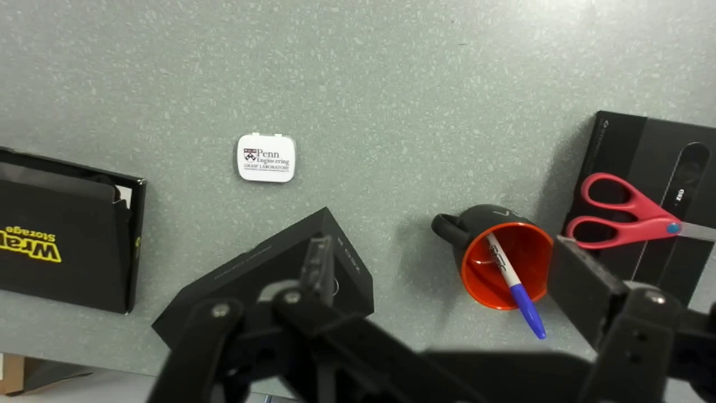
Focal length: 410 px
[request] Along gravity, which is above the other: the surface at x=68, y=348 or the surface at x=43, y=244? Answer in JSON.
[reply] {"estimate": "surface at x=43, y=244"}
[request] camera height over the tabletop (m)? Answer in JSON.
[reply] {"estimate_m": 0.436}
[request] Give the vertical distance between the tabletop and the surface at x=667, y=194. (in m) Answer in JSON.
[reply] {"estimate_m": 0.078}
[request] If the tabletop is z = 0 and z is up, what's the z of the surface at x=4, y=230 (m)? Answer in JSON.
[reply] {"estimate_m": 0.048}
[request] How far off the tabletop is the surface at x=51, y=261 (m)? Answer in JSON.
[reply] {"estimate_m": 0.039}
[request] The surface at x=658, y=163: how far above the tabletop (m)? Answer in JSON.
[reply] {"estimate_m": 0.077}
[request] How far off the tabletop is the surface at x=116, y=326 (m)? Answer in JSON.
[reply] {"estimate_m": 0.000}
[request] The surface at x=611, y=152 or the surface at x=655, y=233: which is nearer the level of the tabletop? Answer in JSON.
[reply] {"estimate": "surface at x=611, y=152"}
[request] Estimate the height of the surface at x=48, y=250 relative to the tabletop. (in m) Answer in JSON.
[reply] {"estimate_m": 0.043}
